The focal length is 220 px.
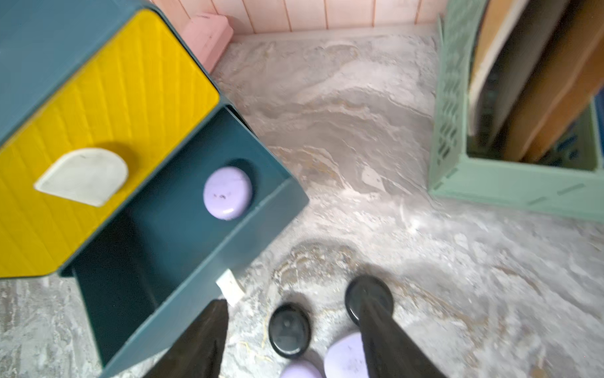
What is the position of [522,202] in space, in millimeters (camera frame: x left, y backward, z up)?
(-211, -220, -12)

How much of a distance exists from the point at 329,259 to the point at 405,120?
196mm

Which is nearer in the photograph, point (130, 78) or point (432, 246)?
point (130, 78)

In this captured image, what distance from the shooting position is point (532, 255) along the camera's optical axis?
0.751 feet

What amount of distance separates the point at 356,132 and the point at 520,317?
0.806 feet

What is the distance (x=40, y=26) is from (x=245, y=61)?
292mm

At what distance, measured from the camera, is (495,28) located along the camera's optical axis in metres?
0.15

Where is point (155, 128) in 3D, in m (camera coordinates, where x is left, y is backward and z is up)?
(0.098, -0.145, 0.038)

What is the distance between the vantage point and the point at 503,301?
0.735 feet

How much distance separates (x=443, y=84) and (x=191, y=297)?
0.34m

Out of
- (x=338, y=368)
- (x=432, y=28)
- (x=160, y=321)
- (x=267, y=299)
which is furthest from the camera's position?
(x=432, y=28)

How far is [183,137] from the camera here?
16.3 centimetres

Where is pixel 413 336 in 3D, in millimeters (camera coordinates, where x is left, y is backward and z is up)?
(-113, -233, -139)

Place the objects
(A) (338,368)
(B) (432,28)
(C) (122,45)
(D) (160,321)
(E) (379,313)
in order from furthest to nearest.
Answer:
(B) (432,28) > (A) (338,368) > (D) (160,321) > (C) (122,45) > (E) (379,313)

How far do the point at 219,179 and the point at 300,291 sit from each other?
0.515ft

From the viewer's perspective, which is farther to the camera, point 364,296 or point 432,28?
point 432,28

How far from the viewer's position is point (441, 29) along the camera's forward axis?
32.5 cm

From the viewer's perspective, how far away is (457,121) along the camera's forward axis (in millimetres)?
209

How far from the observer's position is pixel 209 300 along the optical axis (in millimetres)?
186

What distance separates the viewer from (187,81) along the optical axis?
13.9cm

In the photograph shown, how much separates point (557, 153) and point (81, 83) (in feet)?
1.01

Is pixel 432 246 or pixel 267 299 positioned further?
pixel 267 299

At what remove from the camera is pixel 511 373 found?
0.688 feet
